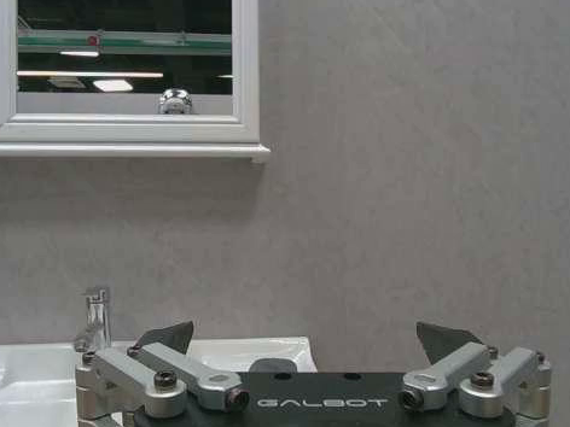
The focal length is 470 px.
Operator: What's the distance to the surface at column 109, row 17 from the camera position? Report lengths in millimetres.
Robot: 868 millimetres
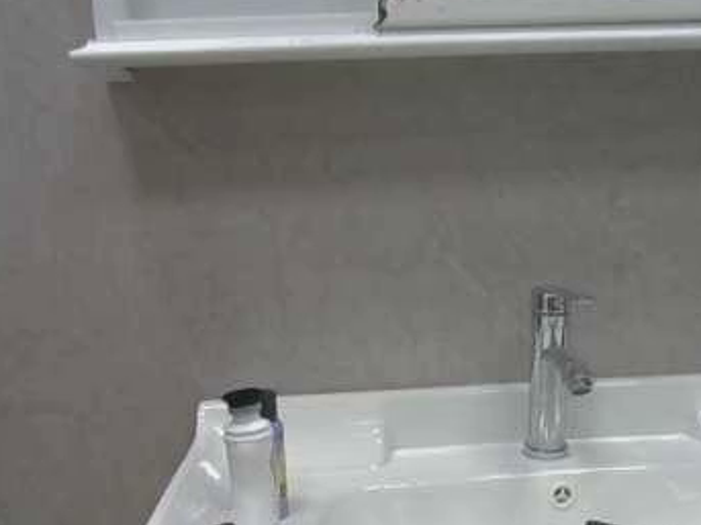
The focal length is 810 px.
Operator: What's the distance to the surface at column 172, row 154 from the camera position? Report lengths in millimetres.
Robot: 910 millimetres
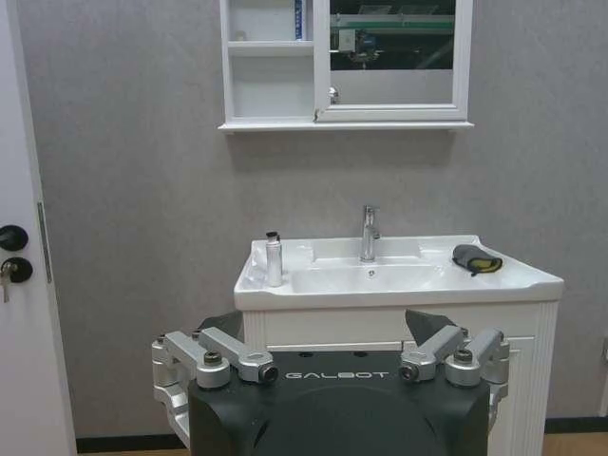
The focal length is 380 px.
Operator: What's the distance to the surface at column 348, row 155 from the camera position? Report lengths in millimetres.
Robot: 1265 millimetres
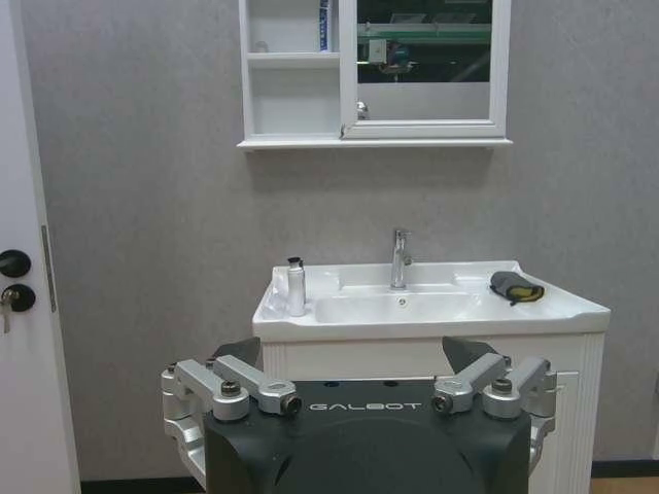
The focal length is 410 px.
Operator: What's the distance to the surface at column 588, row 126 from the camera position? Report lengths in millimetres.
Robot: 1268 millimetres
